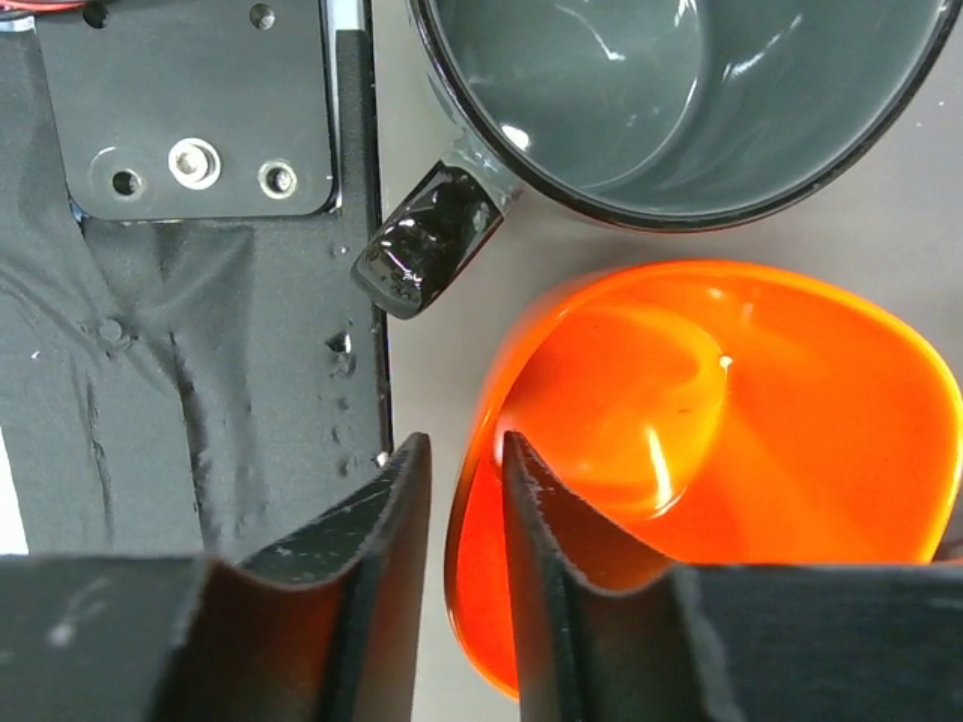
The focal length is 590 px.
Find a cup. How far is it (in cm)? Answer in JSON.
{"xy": [747, 414], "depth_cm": 19.1}
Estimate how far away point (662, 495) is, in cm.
20.6
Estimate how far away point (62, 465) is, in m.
0.179
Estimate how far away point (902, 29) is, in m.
0.097
